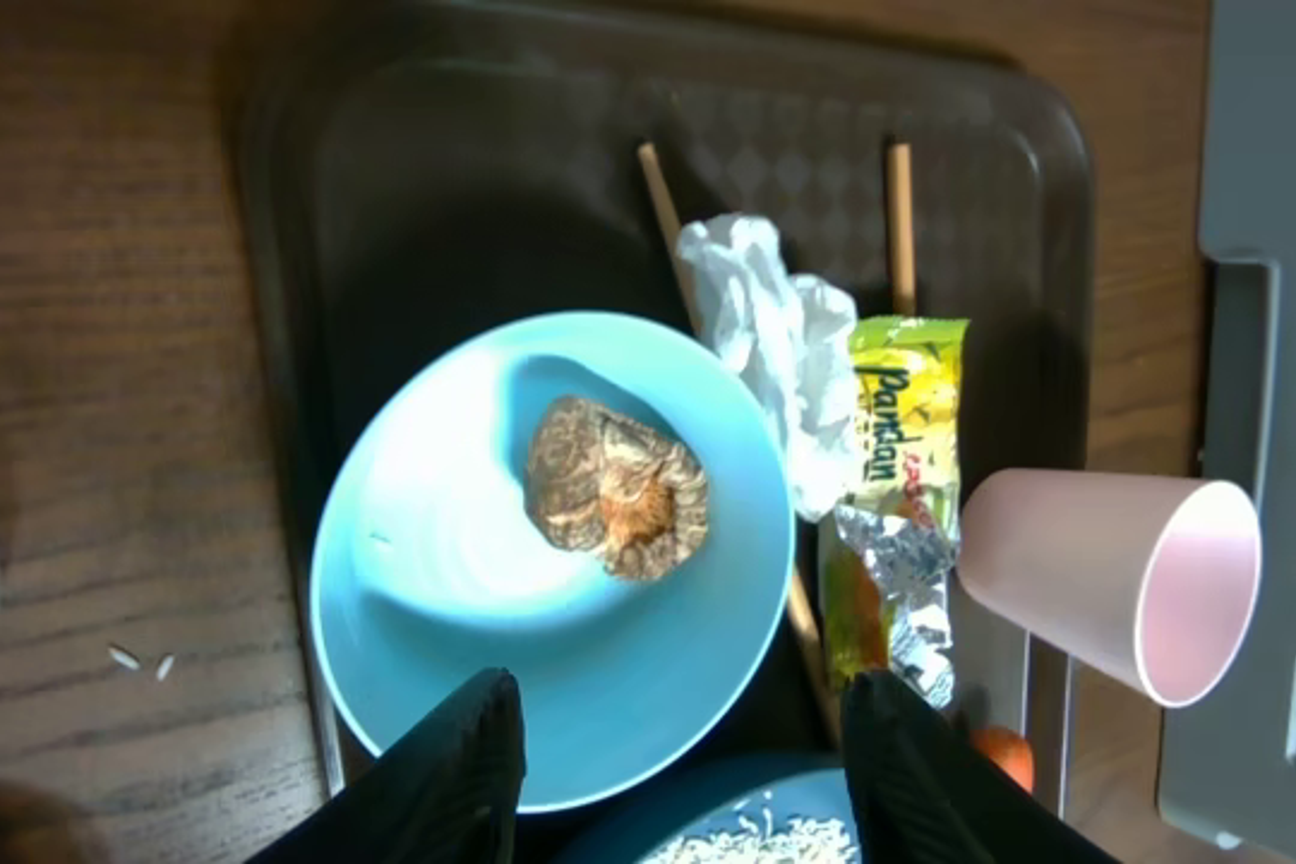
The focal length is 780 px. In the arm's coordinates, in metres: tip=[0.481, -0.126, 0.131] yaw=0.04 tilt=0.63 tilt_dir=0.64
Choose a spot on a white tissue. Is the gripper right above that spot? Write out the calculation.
White tissue: at (781, 315)
Spot straight below the gripper: (429, 507)
Error right in the picture ≈ 0.075 m
Error up in the picture ≈ 0.051 m
Picture right, in the arm's axes = (cos(yaw), sin(yaw)) = (cos(0.04), sin(0.04)) = (0.999, 0.040)
Picture up, in the arm's axes = (-sin(yaw), cos(yaw)) = (-0.040, 0.999)
Move = error right × picture right + error up × picture up = 0.075 × (0.999, 0.040) + 0.051 × (-0.040, 0.999) = (0.073, 0.054) m
New position = tip + move = (0.481, -0.126) + (0.073, 0.054) = (0.554, -0.072) m
Length of the move = √(0.073² + 0.054²) = 0.091 m
Lined up (within 0.02 m)? 0.091 ≥ 0.02, so no
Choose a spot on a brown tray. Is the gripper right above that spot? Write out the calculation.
Brown tray: at (450, 217)
Spot straight below the gripper: (429, 507)
Error right in the picture ≈ 0.007 m
Error up in the picture ≈ 0.077 m
Picture right, in the arm's axes = (cos(yaw), sin(yaw)) = (cos(0.04), sin(0.04)) = (0.999, 0.040)
Picture up, in the arm's axes = (-sin(yaw), cos(yaw)) = (-0.040, 0.999)
Move = error right × picture right + error up × picture up = 0.007 × (0.999, 0.040) + 0.077 × (-0.040, 0.999) = (0.004, 0.077) m
New position = tip + move = (0.481, -0.126) + (0.004, 0.077) = (0.485, -0.049) m
Length of the move = √(0.004² + 0.077²) = 0.077 m
Lined up (within 0.02 m)? 0.077 ≥ 0.02, so no
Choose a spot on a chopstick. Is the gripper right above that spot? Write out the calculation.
Chopstick: at (658, 195)
Spot straight below the gripper: (429, 507)
Error right in the picture ≈ 0.067 m
Error up in the picture ≈ 0.087 m
Picture right, in the arm's axes = (cos(yaw), sin(yaw)) = (cos(0.04), sin(0.04)) = (0.999, 0.040)
Picture up, in the arm's axes = (-sin(yaw), cos(yaw)) = (-0.040, 0.999)
Move = error right × picture right + error up × picture up = 0.067 × (0.999, 0.040) + 0.087 × (-0.040, 0.999) = (0.063, 0.090) m
New position = tip + move = (0.481, -0.126) + (0.063, 0.090) = (0.544, -0.036) m
Length of the move = √(0.063² + 0.090²) = 0.110 m
Lined up (within 0.02 m)? 0.110 ≥ 0.02, so no
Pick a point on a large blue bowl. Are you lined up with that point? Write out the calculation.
Large blue bowl: at (450, 598)
Spot straight below the gripper: (429, 507)
Error right in the picture ≈ 0.005 m
Error up in the picture ≈ -0.026 m
Picture right, in the arm's axes = (cos(yaw), sin(yaw)) = (cos(0.04), sin(0.04)) = (0.999, 0.040)
Picture up, in the arm's axes = (-sin(yaw), cos(yaw)) = (-0.040, 0.999)
Move = error right × picture right + error up × picture up = 0.005 × (0.999, 0.040) + (-0.026) × (-0.040, 0.999) = (0.006, -0.026) m
New position = tip + move = (0.481, -0.126) + (0.006, -0.026) = (0.487, -0.152) m
Length of the move = √(0.006² + (-0.026)²) = 0.027 m
Lined up (within 0.02 m)? 0.027 ≥ 0.02, so no
